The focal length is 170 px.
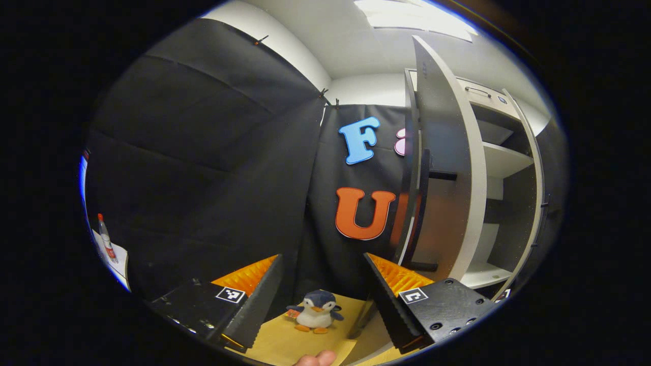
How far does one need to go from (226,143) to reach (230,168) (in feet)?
0.36

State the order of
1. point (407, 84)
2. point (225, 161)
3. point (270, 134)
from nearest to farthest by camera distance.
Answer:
point (407, 84) → point (225, 161) → point (270, 134)

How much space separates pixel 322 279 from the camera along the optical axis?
811 millimetres

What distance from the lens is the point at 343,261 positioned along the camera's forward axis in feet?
2.59

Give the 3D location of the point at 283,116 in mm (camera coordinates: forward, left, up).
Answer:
(721, 211, 388)

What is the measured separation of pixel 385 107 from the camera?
906 mm

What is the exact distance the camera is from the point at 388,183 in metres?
0.80

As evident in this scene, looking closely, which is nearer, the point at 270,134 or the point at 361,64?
the point at 270,134

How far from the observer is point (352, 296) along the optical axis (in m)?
0.72

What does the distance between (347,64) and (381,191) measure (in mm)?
1903

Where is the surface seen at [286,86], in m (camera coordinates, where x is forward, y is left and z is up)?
(0.693, 0.208, 0.593)

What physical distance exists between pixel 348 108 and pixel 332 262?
3.657 ft

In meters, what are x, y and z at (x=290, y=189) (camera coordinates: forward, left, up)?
(0.791, 0.173, -0.025)

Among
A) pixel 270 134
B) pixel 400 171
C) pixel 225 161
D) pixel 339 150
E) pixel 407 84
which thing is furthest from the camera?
pixel 339 150

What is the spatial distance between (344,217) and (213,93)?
2.902 feet

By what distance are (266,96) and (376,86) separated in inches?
57.68

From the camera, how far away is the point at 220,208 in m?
0.51

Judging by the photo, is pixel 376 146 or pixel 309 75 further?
pixel 309 75

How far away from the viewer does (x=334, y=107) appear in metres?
1.04

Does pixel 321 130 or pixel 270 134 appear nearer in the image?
pixel 270 134

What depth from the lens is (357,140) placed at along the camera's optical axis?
909 millimetres

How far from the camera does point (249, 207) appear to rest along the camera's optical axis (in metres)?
0.61

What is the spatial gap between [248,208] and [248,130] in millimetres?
360
